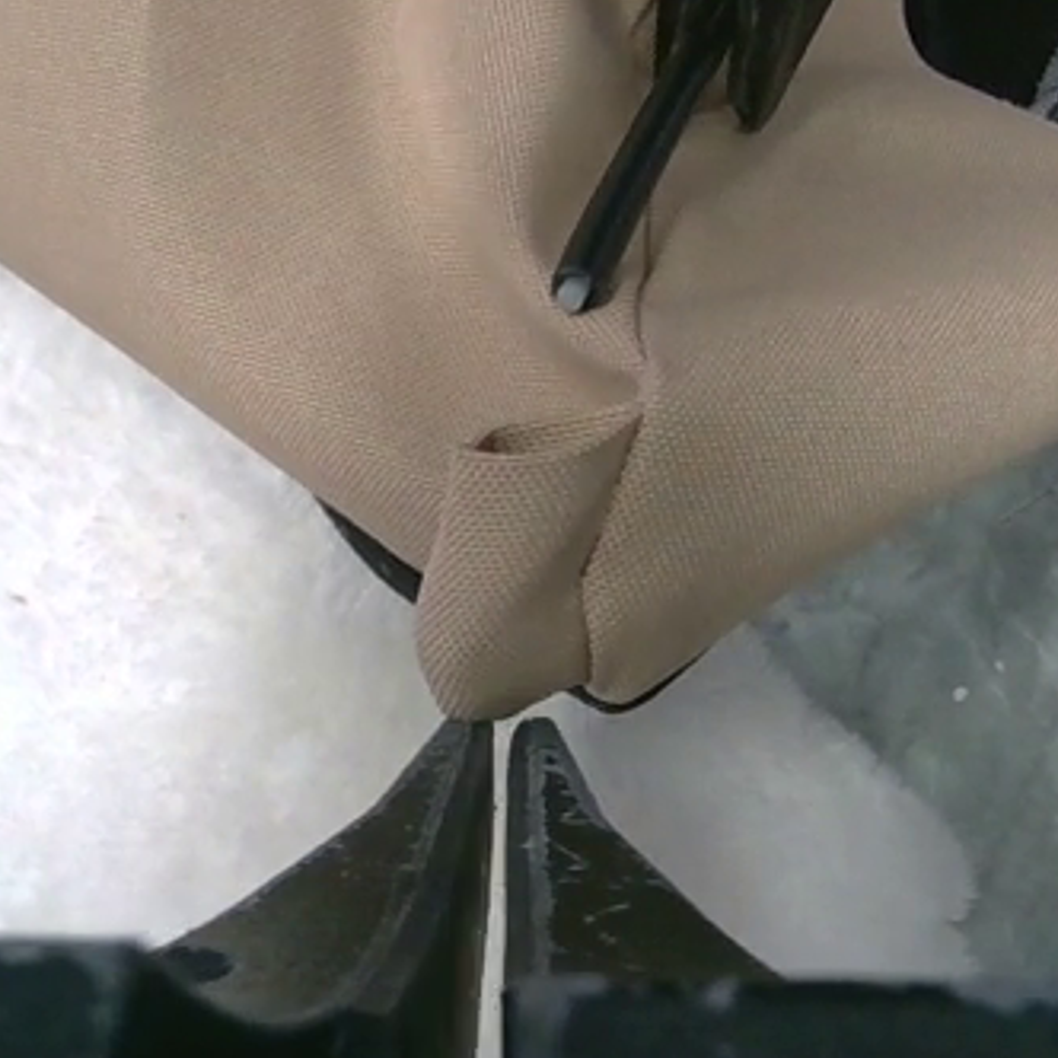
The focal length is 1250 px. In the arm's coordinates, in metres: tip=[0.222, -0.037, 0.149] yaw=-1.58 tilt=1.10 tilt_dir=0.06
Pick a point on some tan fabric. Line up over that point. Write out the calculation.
Tan fabric: pixel (278, 94)
Going straight down, the gripper lands at: (626, 808)
Gap right in the picture ≈ -0.030 m
Gap up in the picture ≈ 0.086 m
Picture right, in the arm's axes = (cos(yaw), sin(yaw)) = (cos(-1.58), sin(-1.58)) = (-0.009, -1.000)
Picture up, in the arm's axes = (-sin(yaw), cos(yaw)) = (1.000, -0.009)
Move = gap right × picture right + gap up × picture up = -0.030 × (-0.009, -1.000) + 0.086 × (1.000, -0.009) = (0.086, 0.029) m
Target = tip + move = (0.222, -0.037) + (0.086, 0.029) = (0.308, -0.008) m
Length of the move = √(0.086² + 0.029²) = 0.091 m
Lined up before moving (within 0.02 m)? 0.091 ≥ 0.02, so no
